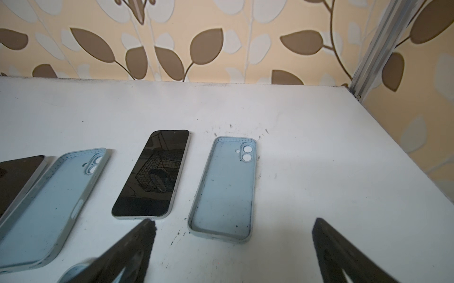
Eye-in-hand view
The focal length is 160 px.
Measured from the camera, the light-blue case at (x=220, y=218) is 18.7 cm away.
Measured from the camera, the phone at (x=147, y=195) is 20.6 cm away.
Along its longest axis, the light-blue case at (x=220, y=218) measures 15.2 cm.
